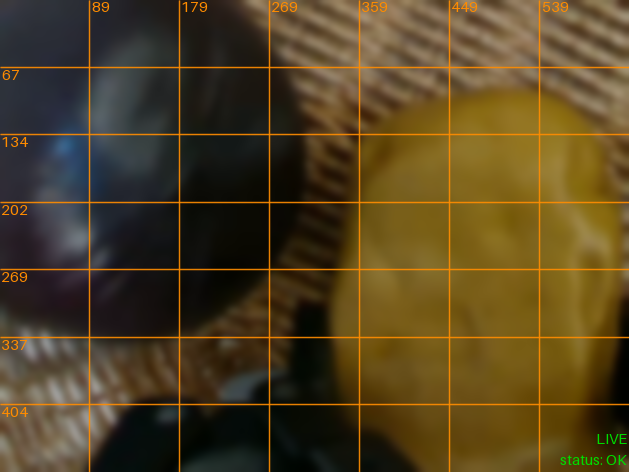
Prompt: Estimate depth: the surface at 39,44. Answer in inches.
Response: 6.6

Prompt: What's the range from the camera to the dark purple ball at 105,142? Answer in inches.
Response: 6.6

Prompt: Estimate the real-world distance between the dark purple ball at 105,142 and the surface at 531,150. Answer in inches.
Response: 2.9

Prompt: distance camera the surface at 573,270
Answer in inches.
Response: 6.5

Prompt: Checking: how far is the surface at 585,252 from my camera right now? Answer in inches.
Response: 6.5

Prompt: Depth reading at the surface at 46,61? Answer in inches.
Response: 6.6

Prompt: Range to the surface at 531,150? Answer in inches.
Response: 6.7

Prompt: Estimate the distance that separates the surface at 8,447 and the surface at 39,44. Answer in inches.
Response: 3.4

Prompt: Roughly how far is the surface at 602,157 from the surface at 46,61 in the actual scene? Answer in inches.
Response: 4.0

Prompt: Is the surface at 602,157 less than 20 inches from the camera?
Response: yes

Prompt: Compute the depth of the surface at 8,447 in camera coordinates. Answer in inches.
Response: 7.9

